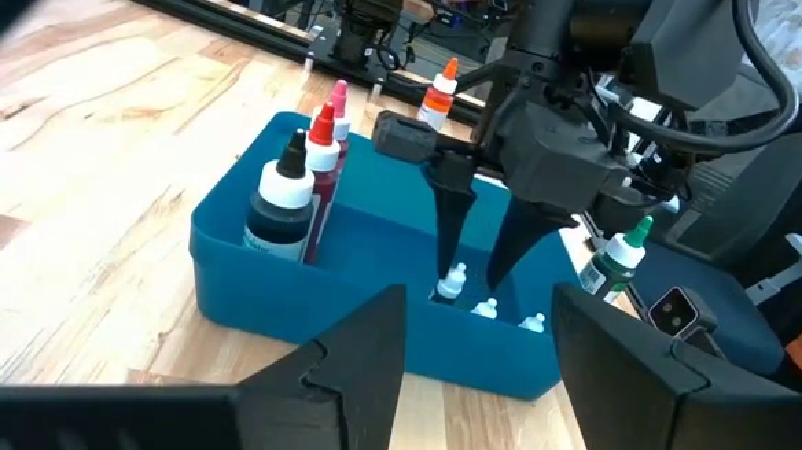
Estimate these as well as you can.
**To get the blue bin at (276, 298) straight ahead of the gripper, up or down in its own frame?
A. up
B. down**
B.

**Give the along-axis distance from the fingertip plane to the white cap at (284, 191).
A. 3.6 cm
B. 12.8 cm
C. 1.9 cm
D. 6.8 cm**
B.

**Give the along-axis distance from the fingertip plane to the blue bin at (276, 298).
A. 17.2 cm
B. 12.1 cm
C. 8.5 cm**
B.

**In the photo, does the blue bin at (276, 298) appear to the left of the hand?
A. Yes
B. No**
A.

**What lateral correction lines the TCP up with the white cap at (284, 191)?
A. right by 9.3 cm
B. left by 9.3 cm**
B.

